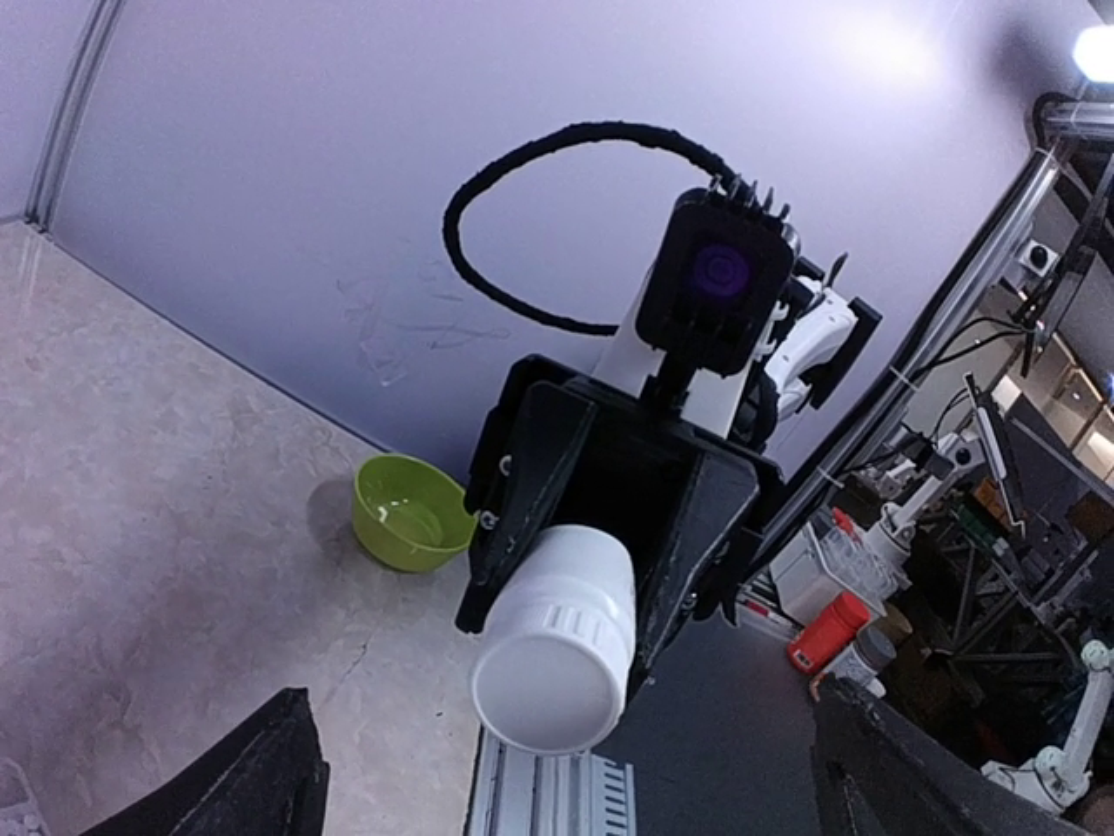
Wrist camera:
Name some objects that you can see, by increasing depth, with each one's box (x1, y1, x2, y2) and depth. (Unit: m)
1. green bowl: [353, 455, 475, 573], 0.530 m
2. red bottle: [789, 590, 872, 672], 0.668 m
3. white plastic bin: [771, 522, 896, 625], 0.786 m

